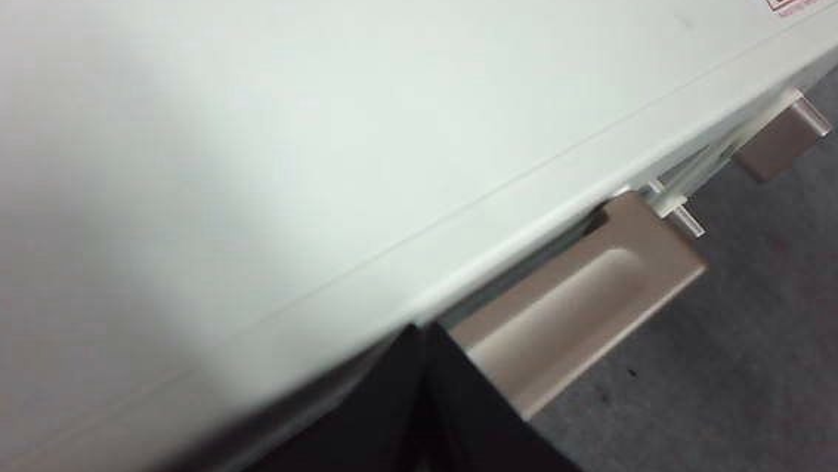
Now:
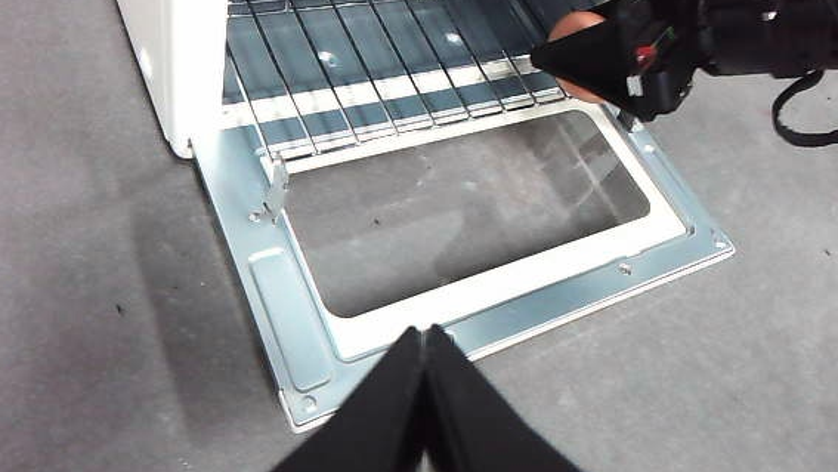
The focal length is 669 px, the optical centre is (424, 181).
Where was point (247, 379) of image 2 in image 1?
out of view
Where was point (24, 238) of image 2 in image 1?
out of view
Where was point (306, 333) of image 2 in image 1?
out of view
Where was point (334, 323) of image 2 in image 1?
out of view
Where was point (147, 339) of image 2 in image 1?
out of view
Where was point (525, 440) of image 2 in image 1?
on the gripper
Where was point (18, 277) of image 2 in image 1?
out of view
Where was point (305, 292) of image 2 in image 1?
out of view
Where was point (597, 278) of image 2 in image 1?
out of view
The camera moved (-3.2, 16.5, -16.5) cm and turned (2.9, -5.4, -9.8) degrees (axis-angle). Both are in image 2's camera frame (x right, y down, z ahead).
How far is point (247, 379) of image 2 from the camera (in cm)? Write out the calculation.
Same point in image 1: out of view, so can't triangulate
Depth ≈ 33.7 cm
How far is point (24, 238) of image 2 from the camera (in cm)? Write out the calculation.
Same point in image 1: out of view, so can't triangulate
Depth ≈ 34.3 cm
